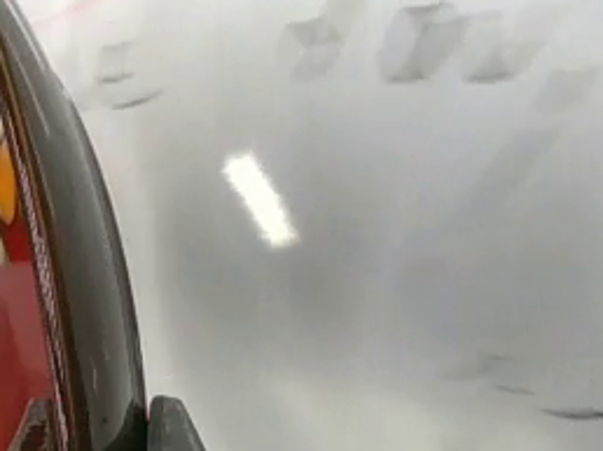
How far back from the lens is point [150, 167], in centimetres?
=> roughly 30.4 cm
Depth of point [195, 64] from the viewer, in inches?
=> roughly 11.2 in
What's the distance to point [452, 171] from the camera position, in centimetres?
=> roughly 24.9 cm
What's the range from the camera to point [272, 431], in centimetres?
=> roughly 30.2 cm
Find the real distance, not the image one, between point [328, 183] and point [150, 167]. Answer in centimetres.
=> roughly 6.8 cm
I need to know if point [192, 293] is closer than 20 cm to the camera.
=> no
